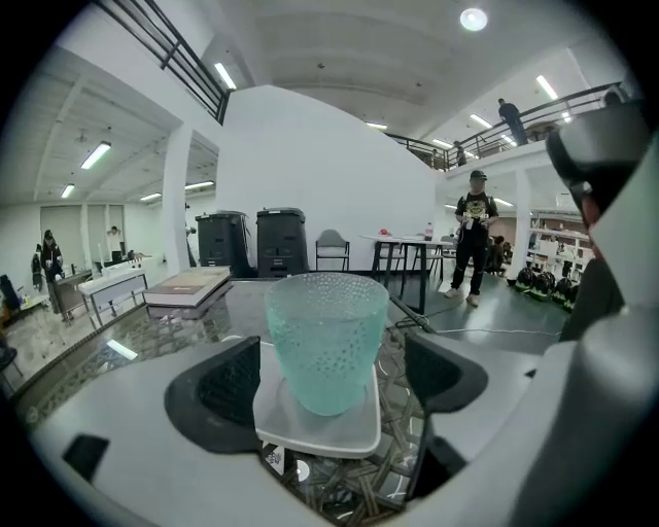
Question: Determine whether the book at (188, 286) is located at a distance greater than 0.49 meters from the camera. Answer in JSON.
Answer: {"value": false}

Question: Point (233, 287) or point (401, 204), farther from camera? Answer in JSON.
Answer: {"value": "point (401, 204)"}

Question: Estimate depth: point (365, 207). Give it in m. Answer in JSON.
Answer: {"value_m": 2.46}

Question: In three-dimensional space, how far apart are point (307, 197) and the book at (188, 286), in m? Answer in JSON.
Answer: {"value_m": 2.31}

Question: what depth is point (318, 218) at
Give it in m. Answer in JSON.
Answer: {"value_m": 2.41}

Question: how far away is point (233, 287) from point (318, 218)
Give it in m. Answer in JSON.
Answer: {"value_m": 2.14}

Question: What is the direct line distance between point (437, 258) and point (404, 217), in m? Answer in JSON.
Answer: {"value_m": 0.91}

